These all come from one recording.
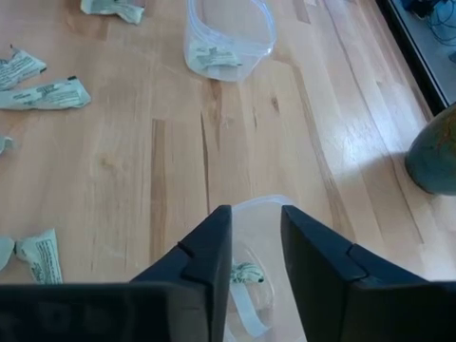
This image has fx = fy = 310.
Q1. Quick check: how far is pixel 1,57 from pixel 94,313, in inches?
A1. 10.7 inches.

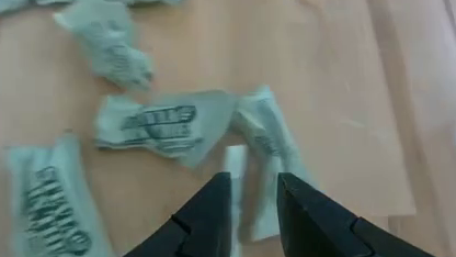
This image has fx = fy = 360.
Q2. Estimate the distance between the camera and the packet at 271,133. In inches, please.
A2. 5.5 inches.

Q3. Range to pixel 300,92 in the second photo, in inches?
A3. 6.2 inches.

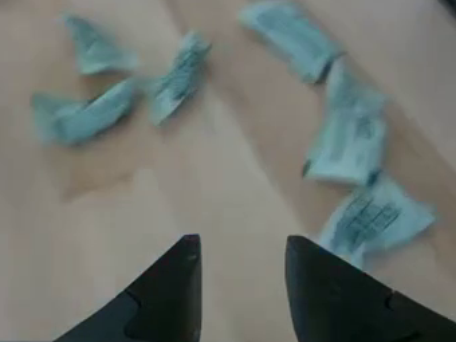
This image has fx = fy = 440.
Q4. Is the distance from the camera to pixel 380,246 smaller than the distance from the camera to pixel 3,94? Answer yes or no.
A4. Yes.

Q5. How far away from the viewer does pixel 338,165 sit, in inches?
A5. 7.7 inches.

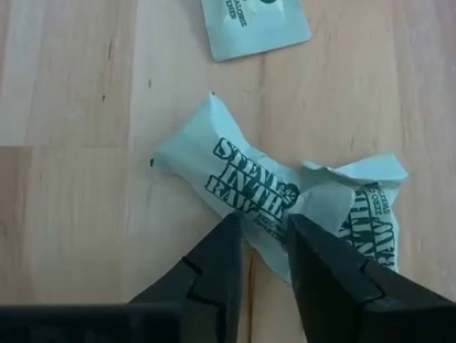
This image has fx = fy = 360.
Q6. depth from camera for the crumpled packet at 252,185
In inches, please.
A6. 4.2 inches.

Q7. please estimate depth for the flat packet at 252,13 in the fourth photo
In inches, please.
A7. 4.7 inches.

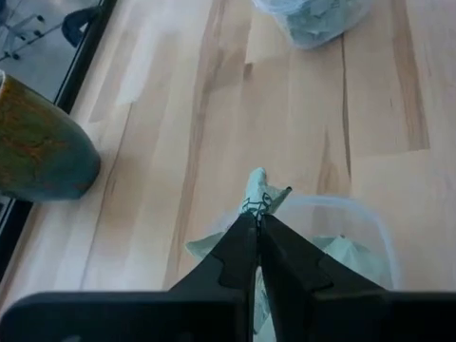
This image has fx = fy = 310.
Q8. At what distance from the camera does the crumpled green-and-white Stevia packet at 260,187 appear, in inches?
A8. 4.8 inches.

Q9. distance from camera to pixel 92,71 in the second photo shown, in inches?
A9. 6.0 inches.

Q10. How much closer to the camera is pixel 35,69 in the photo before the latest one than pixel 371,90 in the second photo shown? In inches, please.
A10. 1.7 inches.

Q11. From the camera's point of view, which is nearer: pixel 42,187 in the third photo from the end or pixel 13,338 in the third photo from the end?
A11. Pixel 13,338 in the third photo from the end.

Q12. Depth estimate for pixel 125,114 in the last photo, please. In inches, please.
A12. 13.5 inches.

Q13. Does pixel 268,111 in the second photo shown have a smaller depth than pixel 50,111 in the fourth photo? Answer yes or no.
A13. No.

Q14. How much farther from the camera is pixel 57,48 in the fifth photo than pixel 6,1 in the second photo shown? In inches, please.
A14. 114.0 inches.

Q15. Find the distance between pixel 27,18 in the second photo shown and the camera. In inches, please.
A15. 6.3 inches.

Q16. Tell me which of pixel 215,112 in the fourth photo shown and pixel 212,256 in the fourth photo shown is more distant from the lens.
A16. Pixel 215,112 in the fourth photo shown.

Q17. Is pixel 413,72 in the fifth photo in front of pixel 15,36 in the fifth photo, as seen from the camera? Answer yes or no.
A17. Yes.

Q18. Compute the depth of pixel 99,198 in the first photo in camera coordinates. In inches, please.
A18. 8.4 inches.

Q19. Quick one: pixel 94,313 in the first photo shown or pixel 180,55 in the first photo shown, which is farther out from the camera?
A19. Pixel 180,55 in the first photo shown.

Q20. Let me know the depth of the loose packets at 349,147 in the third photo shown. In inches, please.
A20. 7.8 inches.

